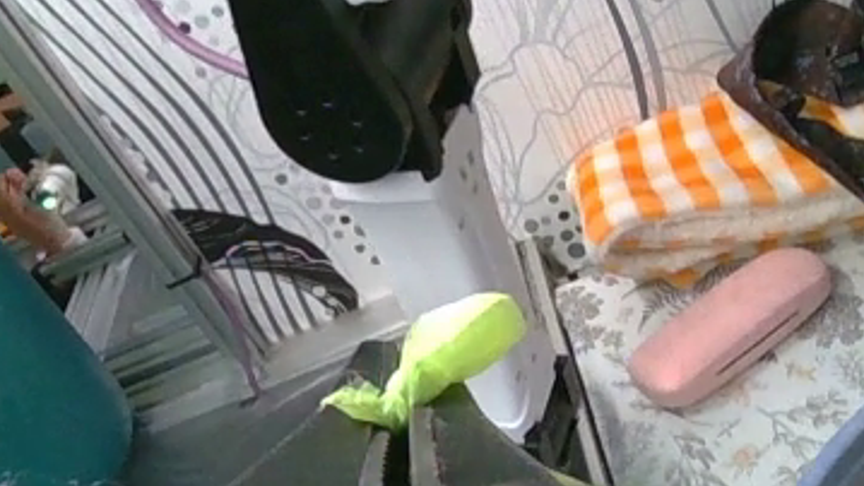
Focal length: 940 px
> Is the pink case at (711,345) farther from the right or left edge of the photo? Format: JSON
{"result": "left"}
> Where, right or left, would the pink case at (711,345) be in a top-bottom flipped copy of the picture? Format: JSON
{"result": "right"}
